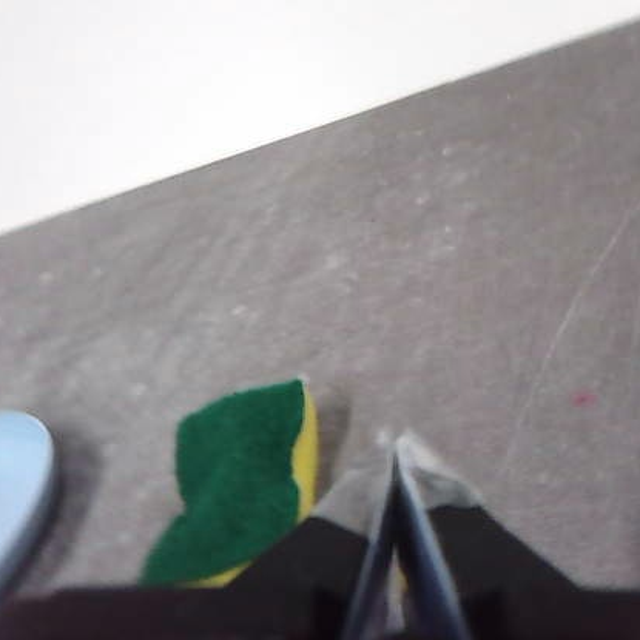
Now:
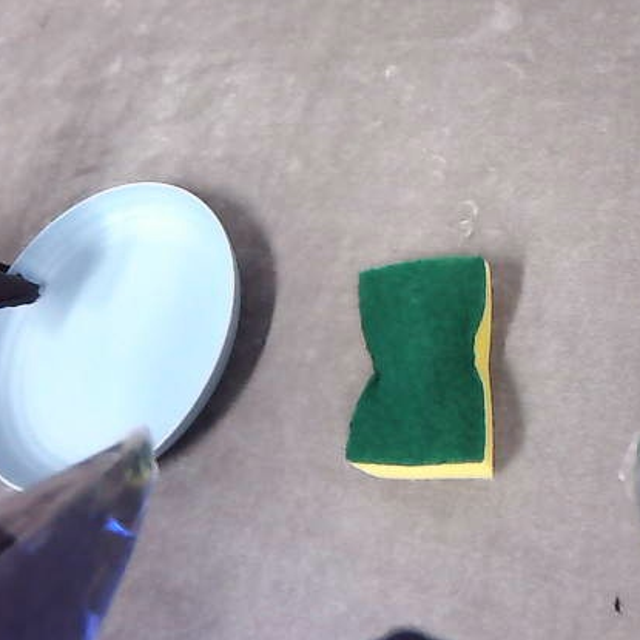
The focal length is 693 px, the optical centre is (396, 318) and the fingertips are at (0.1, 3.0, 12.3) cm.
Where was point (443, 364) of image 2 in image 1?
[256, 473]
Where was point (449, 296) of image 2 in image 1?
[265, 415]
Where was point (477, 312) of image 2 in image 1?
[294, 425]
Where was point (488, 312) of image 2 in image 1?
[309, 432]
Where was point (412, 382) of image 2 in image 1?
[220, 493]
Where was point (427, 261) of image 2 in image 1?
[245, 392]
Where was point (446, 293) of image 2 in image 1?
[262, 413]
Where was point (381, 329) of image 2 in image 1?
[193, 458]
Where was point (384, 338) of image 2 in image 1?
[195, 464]
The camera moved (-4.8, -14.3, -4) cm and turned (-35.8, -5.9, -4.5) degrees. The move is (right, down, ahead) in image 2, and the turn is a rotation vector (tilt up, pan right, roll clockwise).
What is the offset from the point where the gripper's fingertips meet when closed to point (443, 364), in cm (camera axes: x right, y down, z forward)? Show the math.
Same point in image 1: (256, 473)
Lens distortion: small
With the camera's turn undone = (256, 473) rotated by (35.8, 5.9, 4.5) degrees = (331, 13)
Shift in y = 13 − 364 = -351 px
Pixels from centre = 13 − 318 = -305 px
Depth = (focal length × move down − pixels from centre × move ahead) / shift = (693 × (-14.3) − (-305) × (-4)) / (-351) = (-9909.9 − 1220) / (-351) = -11129.9 / (-351) = 31.7 cm
Right of the camera = (x − centre x) × depth / focal length = (443 − 396) × 31.7 / 693 = 2.1 cm
Down from the camera = (y − centre y) × depth / focal length = (364 − 318) × 31.7 / 693 = 2.1 cm
From the fingertips = (right, down, depth) − fingertips = (2.1, 2.1, 31.7) − (0.1, 3.0, 12.3) = (2.0, -0.9, 19.4) cm
Between the fingers? no
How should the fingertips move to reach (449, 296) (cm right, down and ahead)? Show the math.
Same point in image 1: (265, 415)
Lens distortion: small
With the camera's turn undone = (265, 415) rotated by (35.8, 5.9, 4.5) degrees = (339, -55)
Shift in y = -55 − 296 = -351 px
Pixels from centre = -55 − 318 = -373 px
Depth = (focal length × move down − pixels from centre × move ahead) / shift = (693 × (-14.3) − (-373) × (-4)) / (-351) = (-9909.9 − 1492) / (-351) = -11401.9 / (-351) = 32.5 cm
Right of the camera = (x − centre x) × depth / focal length = (449 − 396) × 32.5 / 693 = 2.5 cm
Down from the camera = (y − centre y) × depth / focal length = (296 − 318) × 32.5 / 693 = -1.0 cm
From the fingertips = (right, down, depth) − fingertips = (2.5, -1.0, 32.5) − (0.1, 3.0, 12.3) = (2.4, -4.0, 20.2) cm
Between the fingers? no
